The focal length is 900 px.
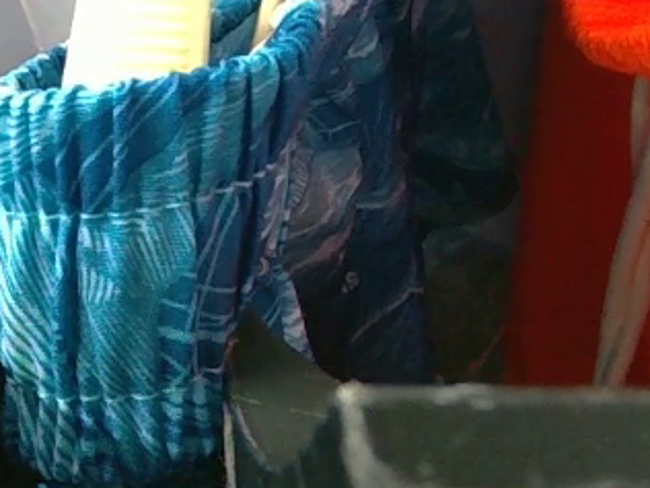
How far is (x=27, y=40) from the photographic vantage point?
2.788 ft

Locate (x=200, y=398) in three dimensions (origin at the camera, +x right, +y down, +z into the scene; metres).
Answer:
(-0.013, 0.016, 0.095)

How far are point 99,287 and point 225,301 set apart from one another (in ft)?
0.044

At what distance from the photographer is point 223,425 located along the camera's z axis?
0.318 feet

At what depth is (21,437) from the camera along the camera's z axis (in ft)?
0.311

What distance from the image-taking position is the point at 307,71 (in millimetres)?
95

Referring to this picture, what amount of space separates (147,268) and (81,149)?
1.4cm

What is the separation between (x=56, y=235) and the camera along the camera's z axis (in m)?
0.084

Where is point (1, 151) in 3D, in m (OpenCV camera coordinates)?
(-0.032, -0.009, 0.083)

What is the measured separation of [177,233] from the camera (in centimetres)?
8.7

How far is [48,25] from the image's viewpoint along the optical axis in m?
0.834

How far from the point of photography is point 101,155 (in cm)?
8.1

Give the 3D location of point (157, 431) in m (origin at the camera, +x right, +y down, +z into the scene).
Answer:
(-0.018, 0.020, 0.094)

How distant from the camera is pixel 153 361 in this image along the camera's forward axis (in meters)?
0.091
